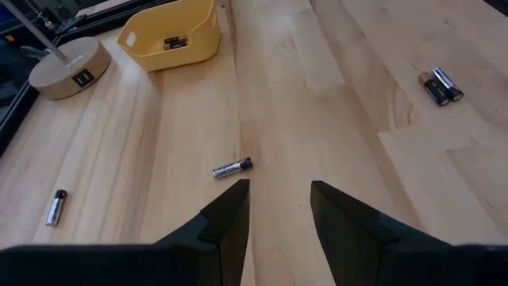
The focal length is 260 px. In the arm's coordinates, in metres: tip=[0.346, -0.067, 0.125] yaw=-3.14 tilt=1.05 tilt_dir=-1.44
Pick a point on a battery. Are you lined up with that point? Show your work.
Battery: at (454, 92)
Spot straight below the gripper: (304, 268)
Error right in the image: about 0.166 m
Error up in the image: about 0.146 m
Image right, in the arm's axes = (cos(yaw), sin(yaw)) = (cos(-3.14), sin(-3.14)) = (-1.000, -0.002)
Image up, in the arm's axes = (-sin(yaw), cos(yaw)) = (0.002, -1.000)
Move = error right * image right + error up * image up = 0.166 * (-1.000, -0.002) + 0.146 * (0.002, -1.000) = (-0.166, -0.146) m
Goal = tip + move = (0.346, -0.067) + (-0.166, -0.146) = (0.180, -0.213) m
Length of the move = sqrt((-0.166)^2 + (-0.146)^2) = 0.221 m
Lined up (within 0.02 m)? 0.221 >= 0.02, so no
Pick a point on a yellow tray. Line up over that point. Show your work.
Yellow tray: at (184, 18)
Spot straight below the gripper: (304, 268)
Error right in the image: about -0.151 m
Error up in the image: about 0.386 m
Image right, in the arm's axes = (cos(yaw), sin(yaw)) = (cos(-3.14), sin(-3.14)) = (-1.000, -0.002)
Image up, in the arm's axes = (-sin(yaw), cos(yaw)) = (0.002, -1.000)
Move = error right * image right + error up * image up = -0.151 * (-1.000, -0.002) + 0.386 * (0.002, -1.000) = (0.152, -0.386) m
Goal = tip + move = (0.346, -0.067) + (0.152, -0.386) = (0.498, -0.453) m
Length of the move = sqrt(0.152^2 + (-0.386)^2) = 0.415 m
Lined up already (within 0.02 m)? 0.415 >= 0.02, so no
